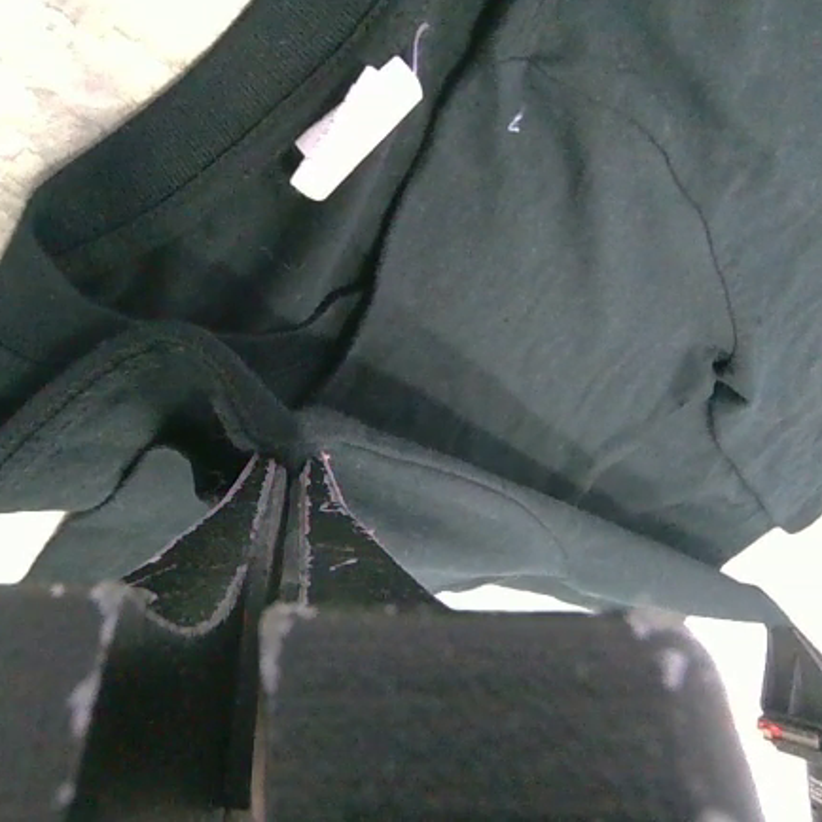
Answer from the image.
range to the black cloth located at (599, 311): 27.2 centimeters.
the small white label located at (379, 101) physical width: 1.2 centimeters.
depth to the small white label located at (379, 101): 15.6 centimeters.
